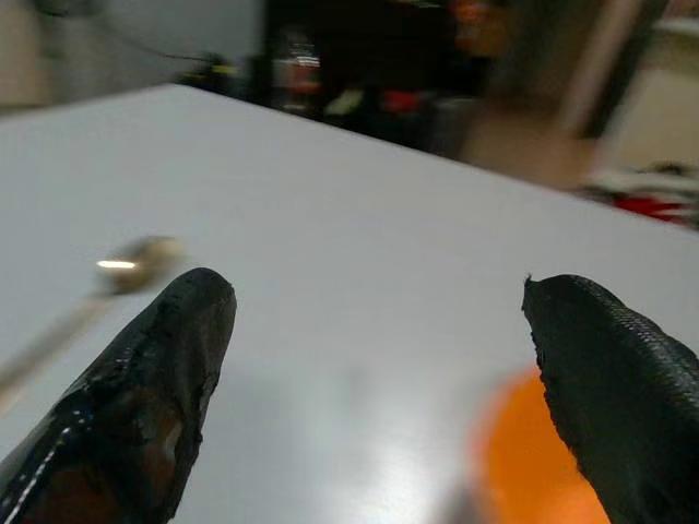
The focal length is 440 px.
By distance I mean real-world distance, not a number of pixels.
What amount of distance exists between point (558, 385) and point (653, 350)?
0.026 meters

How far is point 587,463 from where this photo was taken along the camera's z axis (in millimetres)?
80

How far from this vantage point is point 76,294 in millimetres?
293

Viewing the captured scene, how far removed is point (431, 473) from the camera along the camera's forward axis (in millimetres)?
226

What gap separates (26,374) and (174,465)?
22.7 centimetres

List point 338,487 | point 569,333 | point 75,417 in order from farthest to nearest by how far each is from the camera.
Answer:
1. point 338,487
2. point 569,333
3. point 75,417

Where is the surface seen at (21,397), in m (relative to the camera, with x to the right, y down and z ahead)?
(-0.169, 0.072, 0.227)

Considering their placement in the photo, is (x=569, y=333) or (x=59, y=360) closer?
(x=569, y=333)

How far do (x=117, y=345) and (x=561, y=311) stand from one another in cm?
7.9

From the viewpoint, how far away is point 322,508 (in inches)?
8.10

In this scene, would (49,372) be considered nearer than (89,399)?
No

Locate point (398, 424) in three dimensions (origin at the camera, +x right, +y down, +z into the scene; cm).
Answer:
(2.7, 9.4, 24.9)

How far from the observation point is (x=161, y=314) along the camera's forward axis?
0.240 ft

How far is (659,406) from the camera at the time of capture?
62 mm

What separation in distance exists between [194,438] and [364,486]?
0.543 ft

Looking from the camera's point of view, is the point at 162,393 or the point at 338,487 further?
the point at 338,487

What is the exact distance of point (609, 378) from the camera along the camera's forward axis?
0.072 m

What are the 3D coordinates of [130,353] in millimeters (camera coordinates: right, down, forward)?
(-32, 14, 65)

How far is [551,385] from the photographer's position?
0.092 m

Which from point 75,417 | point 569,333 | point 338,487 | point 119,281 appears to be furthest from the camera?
point 119,281

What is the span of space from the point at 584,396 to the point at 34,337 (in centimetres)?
29.1

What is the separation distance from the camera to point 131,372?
6.2 centimetres
